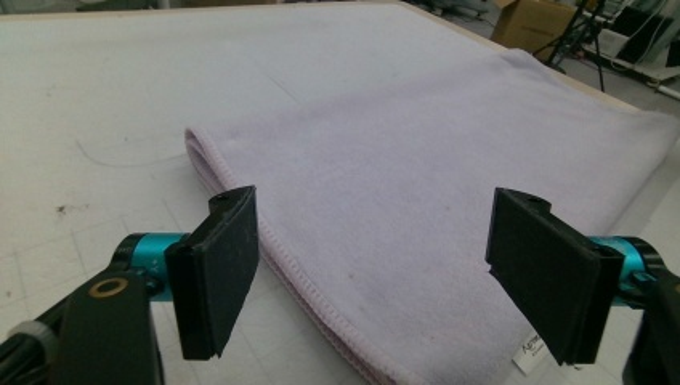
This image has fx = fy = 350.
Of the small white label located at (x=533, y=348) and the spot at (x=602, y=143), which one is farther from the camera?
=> the spot at (x=602, y=143)
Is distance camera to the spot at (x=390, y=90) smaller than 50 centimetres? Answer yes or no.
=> yes
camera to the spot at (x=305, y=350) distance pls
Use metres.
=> approx. 0.135 metres
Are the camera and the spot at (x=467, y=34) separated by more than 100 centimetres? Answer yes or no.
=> no
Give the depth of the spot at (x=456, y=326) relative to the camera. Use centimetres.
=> approx. 15.3 centimetres
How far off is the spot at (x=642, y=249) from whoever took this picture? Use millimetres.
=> approx. 75 millimetres
